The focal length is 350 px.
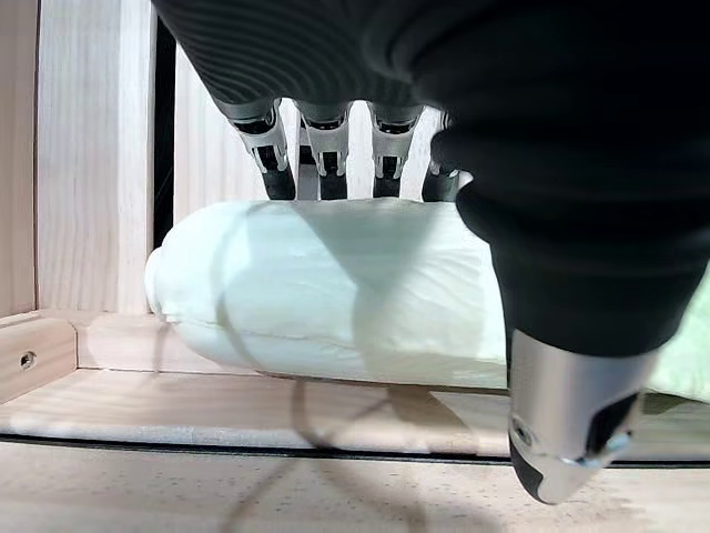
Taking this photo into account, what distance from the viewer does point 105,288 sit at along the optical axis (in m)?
0.199

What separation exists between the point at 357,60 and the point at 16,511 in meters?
0.138

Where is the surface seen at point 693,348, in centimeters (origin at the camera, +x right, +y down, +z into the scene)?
(12.6, 2.3, 13.3)

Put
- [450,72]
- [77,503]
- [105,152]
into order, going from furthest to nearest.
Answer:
[105,152]
[77,503]
[450,72]

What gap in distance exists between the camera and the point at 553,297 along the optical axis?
60 millimetres

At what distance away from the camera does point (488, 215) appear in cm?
6.1

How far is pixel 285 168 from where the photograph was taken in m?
0.151

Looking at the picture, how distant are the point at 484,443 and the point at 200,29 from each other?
136mm

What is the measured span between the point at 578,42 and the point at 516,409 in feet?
0.234

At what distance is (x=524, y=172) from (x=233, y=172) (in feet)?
0.636

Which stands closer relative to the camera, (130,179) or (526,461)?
(526,461)

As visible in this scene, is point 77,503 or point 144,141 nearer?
point 77,503

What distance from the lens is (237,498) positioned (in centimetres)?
9.6

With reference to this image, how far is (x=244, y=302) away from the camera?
0.380ft

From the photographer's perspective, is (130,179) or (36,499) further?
(130,179)

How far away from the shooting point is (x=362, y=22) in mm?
54

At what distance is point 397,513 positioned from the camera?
0.096 meters

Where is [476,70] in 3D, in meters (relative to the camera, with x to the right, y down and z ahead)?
(0.016, -0.030, 0.049)

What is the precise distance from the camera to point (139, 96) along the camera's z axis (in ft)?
0.645

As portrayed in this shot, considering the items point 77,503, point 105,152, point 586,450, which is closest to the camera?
point 586,450

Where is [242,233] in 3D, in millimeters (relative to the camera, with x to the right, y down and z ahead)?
(-41, -18, 119)

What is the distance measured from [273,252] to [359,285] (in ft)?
0.103
